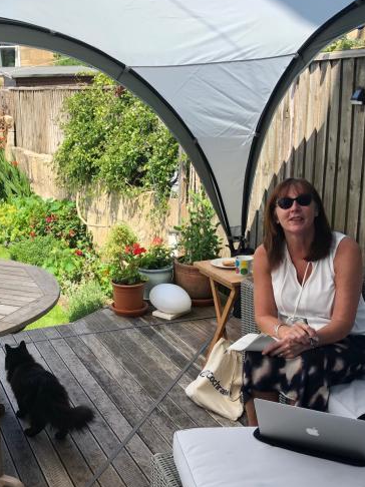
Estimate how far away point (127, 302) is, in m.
5.371
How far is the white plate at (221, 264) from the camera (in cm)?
445.5
